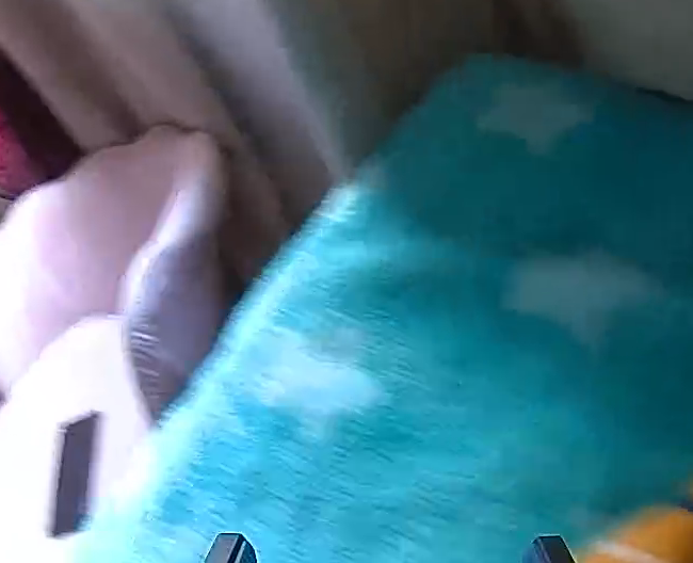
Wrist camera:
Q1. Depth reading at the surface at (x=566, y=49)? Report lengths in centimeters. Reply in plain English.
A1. About 32.5 centimeters from the camera.

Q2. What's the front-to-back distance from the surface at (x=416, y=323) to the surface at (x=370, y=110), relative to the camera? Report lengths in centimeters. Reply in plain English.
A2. That's about 8.2 centimeters.

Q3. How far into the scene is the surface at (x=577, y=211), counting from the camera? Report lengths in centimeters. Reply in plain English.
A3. The camera is 24.3 centimeters from the surface at (x=577, y=211).

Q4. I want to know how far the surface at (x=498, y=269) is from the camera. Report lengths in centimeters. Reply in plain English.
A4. Roughly 23.9 centimeters from the viewpoint.

